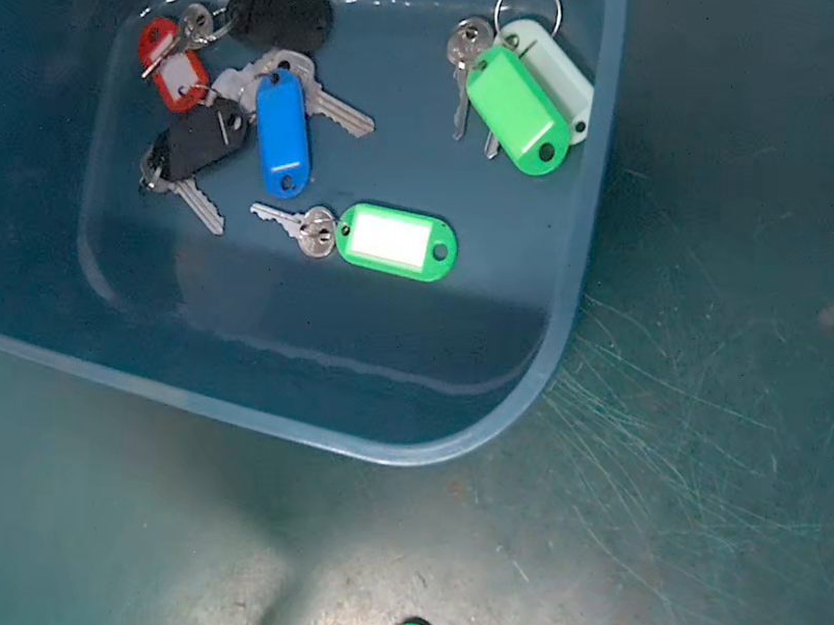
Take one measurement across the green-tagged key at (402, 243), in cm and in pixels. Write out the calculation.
Physical size ≈ 4.9 cm
Edges: (338, 228), (456, 256)
Size in pixels = √((456 - 338)² + (256 - 228)²) = 121 px
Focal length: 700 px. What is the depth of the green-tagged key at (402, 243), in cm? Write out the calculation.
Distance from the camera = focal length · physical size / size in pixels = 700 · 4.9 / 121 = 28.3 cm
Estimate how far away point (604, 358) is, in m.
0.24
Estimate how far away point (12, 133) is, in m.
0.28
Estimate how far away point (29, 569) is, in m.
0.32
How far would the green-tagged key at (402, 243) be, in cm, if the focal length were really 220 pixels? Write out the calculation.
Distance from the camera = focal length · physical size / size in pixels = 220 · 4.9 / 121 = 8.9 cm
